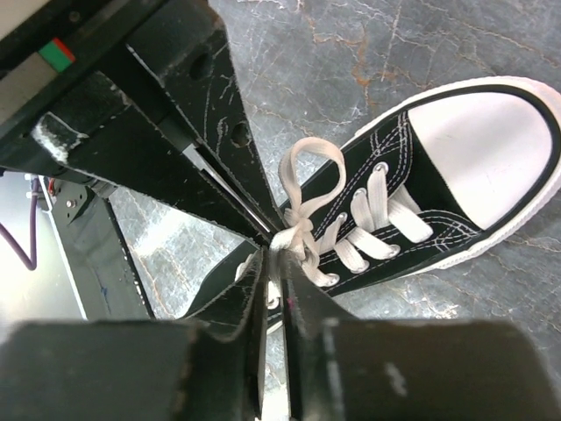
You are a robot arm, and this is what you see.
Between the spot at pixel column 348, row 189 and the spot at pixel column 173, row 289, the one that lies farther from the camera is the spot at pixel column 173, row 289.
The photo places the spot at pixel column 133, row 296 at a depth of 37 cm.
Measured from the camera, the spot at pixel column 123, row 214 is 38 cm away.
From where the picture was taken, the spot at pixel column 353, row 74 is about 23 cm away.
